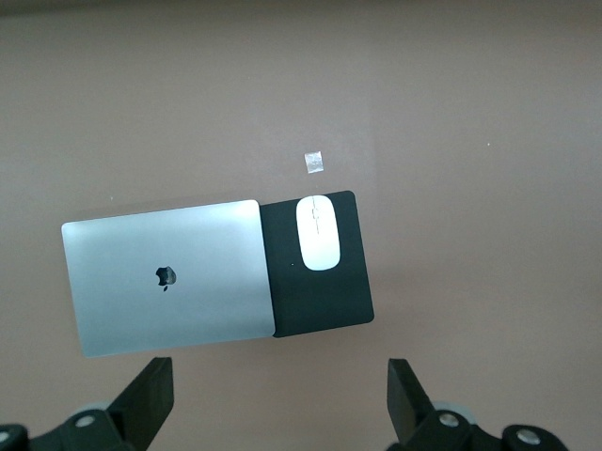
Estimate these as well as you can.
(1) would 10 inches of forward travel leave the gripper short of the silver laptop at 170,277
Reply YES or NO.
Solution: YES
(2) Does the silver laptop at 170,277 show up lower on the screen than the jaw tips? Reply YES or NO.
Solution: NO
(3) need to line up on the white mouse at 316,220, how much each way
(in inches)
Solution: Right 1.1 inches and up 1.7 inches
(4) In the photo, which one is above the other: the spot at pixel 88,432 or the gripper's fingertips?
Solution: The gripper's fingertips
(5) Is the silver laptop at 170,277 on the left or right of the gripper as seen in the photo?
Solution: Left
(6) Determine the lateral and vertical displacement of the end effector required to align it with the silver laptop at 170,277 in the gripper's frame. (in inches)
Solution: Left 7.6 inches and down 1.7 inches
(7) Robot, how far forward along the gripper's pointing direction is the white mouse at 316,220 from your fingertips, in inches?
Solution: 15.5 inches
